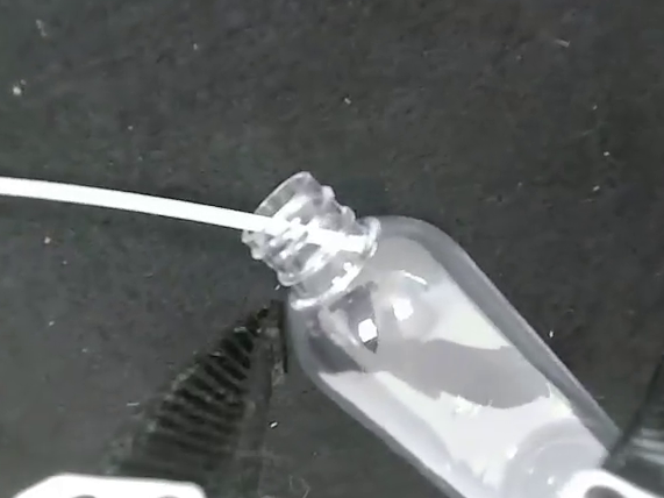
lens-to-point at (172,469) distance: 83 millimetres
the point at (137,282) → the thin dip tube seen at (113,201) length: 21 millimetres
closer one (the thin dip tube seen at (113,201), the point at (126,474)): the point at (126,474)
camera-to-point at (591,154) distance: 122 millimetres
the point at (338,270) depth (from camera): 115 millimetres
